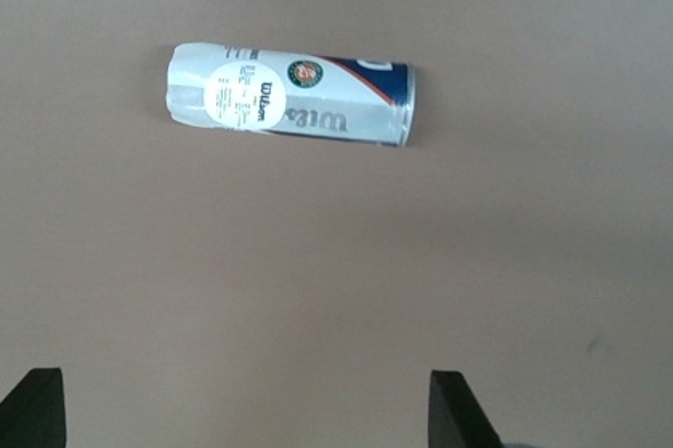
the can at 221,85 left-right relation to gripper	Left.
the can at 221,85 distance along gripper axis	35 centimetres.
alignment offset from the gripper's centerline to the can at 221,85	Left 4 centimetres; up 10 centimetres.
